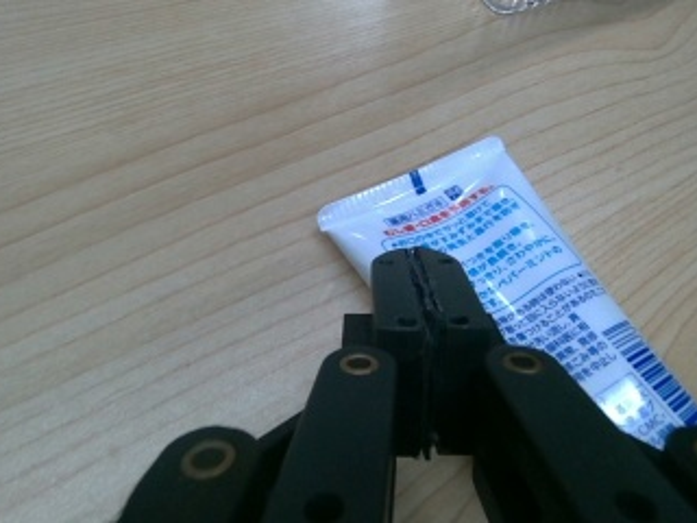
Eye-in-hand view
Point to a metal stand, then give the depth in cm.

can't see any metal stand

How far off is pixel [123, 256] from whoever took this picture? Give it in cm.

13.0

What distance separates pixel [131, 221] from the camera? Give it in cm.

13.4

